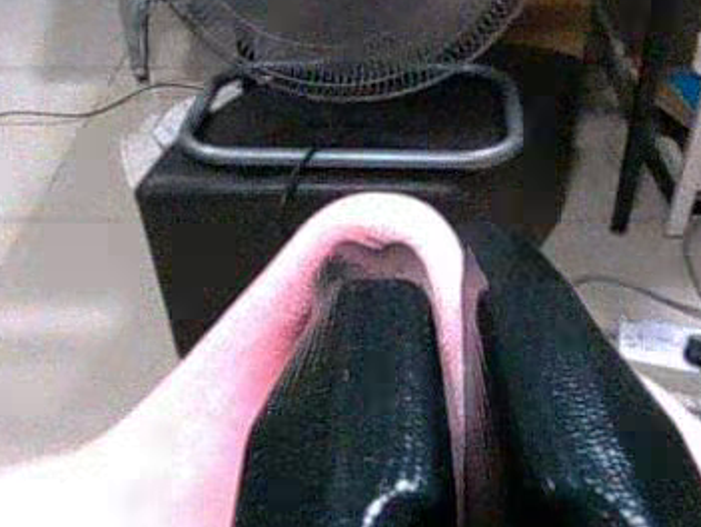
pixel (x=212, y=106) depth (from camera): 97.3 cm.
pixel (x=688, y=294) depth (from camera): 111.5 cm.
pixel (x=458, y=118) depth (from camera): 90.0 cm.
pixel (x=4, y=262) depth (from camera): 124.3 cm.
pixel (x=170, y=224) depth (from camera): 91.8 cm.
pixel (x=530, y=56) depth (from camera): 102.7 cm.
